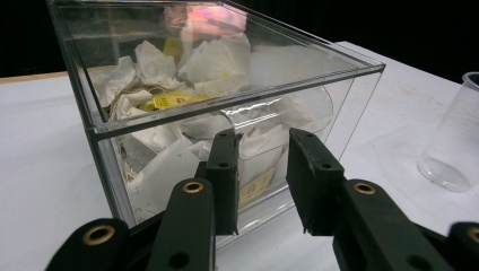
(1) depth of the spot at (x=316, y=28)
Solution: approx. 142.6 centimetres
(2) What is the distance between the camera and the spot at (x=51, y=121)?
Solution: approx. 24.0 centimetres
(3) Which of these is closer to the viewer: the spot at (x=30, y=59) or the spot at (x=310, y=240)?
Solution: the spot at (x=310, y=240)
(4) If I'm looking through this camera, how far away is the spot at (x=16, y=90)?
Solution: approx. 27.5 centimetres
(5) Work out whether the spot at (x=58, y=243) or the spot at (x=453, y=174) is the more distant one.
Solution: the spot at (x=453, y=174)
